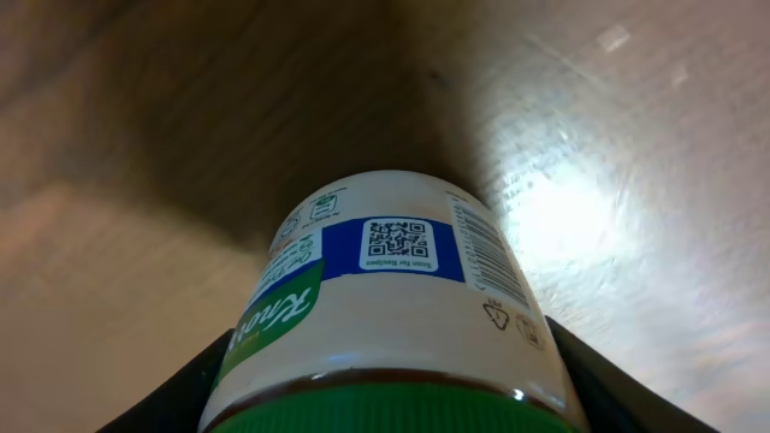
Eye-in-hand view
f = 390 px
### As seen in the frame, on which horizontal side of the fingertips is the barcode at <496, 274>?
right

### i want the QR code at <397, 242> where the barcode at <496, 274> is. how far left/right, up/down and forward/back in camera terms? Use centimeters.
right 1.7 centimeters; down 0.6 centimeters; forward 0.1 centimeters

